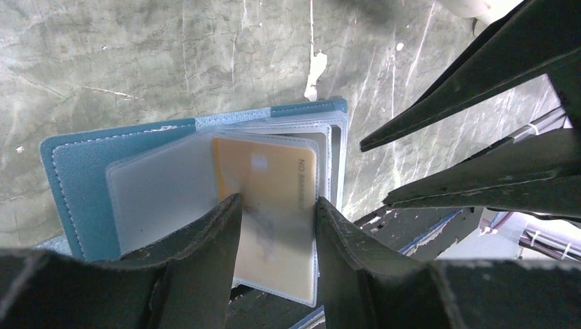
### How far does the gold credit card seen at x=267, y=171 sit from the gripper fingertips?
23 millimetres.

